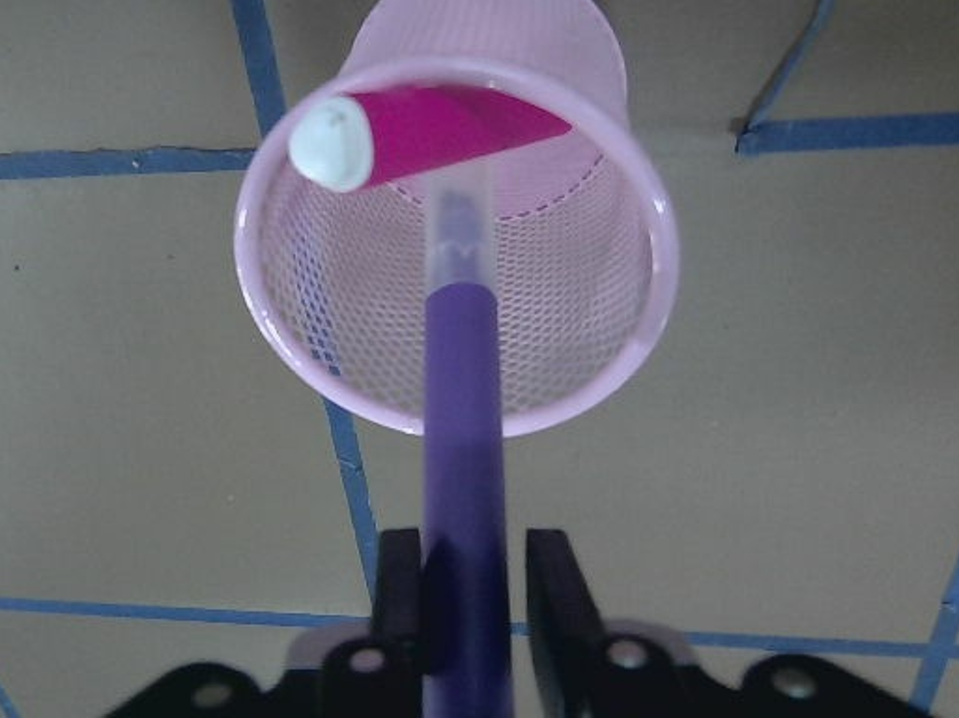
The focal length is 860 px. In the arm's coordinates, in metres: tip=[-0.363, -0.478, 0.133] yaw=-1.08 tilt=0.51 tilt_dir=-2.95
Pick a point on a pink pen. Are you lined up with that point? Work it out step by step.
Pink pen: at (365, 139)
Spot straight below the gripper: (498, 347)
Error right in the image ≈ -0.024 m
Error up in the image ≈ 0.071 m
Image right, in the arm's axes = (cos(yaw), sin(yaw)) = (cos(-1.08), sin(-1.08)) = (0.471, -0.882)
Image up, in the arm's axes = (-sin(yaw), cos(yaw)) = (0.882, 0.471)
Move = error right * image right + error up * image up = -0.024 * (0.471, -0.882) + 0.071 * (0.882, 0.471) = (0.051, 0.055) m
New position = tip + move = (-0.363, -0.478) + (0.051, 0.055) = (-0.312, -0.423) m
Distance to move = sqrt(0.051^2 + 0.055^2) = 0.075 m
Lined up (within 0.02 m)? 0.075 >= 0.02, so no
